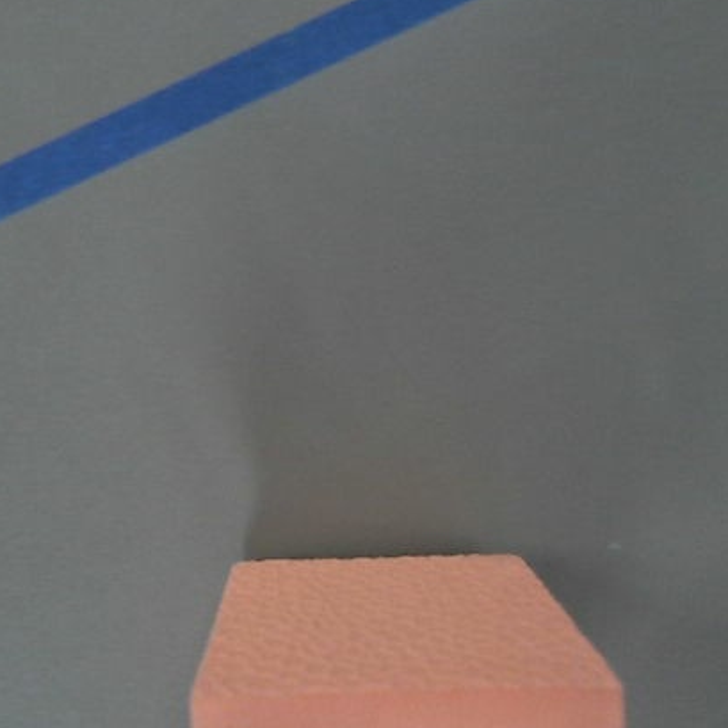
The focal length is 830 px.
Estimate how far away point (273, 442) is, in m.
0.177
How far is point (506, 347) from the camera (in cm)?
17.8
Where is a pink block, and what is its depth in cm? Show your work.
Pixel: (404, 670)
Edges: (200, 670), (609, 670)
Size in pixels = 609 - 200 = 409 px
Real size ≈ 6.0 cm
Depth = focal length * real size / size in pixels = 830 * 6.0 / 409 = 12.2 cm
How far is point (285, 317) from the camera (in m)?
0.175
